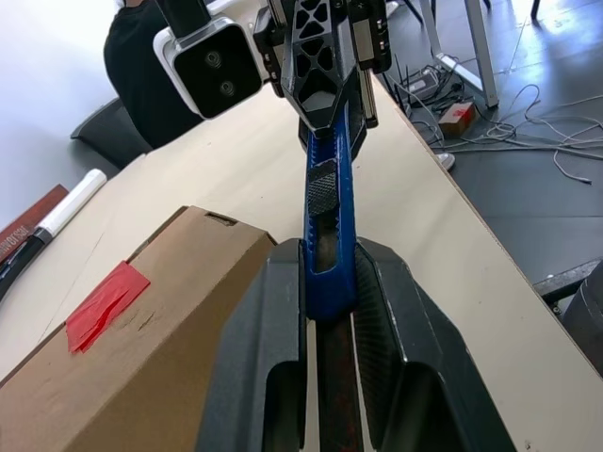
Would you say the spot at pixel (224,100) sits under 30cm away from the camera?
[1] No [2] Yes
2
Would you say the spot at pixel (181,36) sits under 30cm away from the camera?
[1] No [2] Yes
2
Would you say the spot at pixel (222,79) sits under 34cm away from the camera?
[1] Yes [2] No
1
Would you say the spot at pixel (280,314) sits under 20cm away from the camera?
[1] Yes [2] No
1
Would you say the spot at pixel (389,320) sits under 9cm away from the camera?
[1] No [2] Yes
2
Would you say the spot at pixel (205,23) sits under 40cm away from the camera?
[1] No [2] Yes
2
